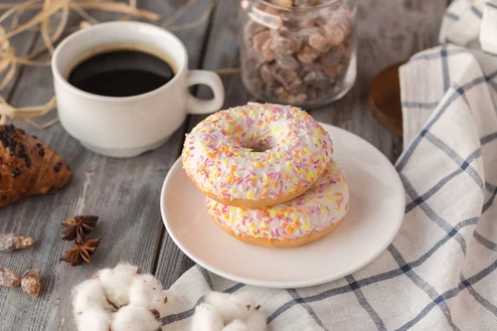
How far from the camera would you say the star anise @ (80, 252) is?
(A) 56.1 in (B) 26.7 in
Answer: (B) 26.7 in
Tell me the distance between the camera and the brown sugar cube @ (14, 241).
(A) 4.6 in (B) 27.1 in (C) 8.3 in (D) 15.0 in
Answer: (B) 27.1 in
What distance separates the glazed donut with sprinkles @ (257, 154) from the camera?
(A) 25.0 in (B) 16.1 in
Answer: (A) 25.0 in
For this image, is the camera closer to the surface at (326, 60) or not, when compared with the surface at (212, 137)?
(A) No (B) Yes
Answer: (A) No
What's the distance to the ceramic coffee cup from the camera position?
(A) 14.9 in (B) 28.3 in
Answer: (B) 28.3 in
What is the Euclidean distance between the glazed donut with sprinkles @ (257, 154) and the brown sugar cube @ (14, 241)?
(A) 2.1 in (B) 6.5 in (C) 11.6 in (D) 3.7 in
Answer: (B) 6.5 in
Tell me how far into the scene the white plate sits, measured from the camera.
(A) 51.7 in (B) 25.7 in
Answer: (B) 25.7 in
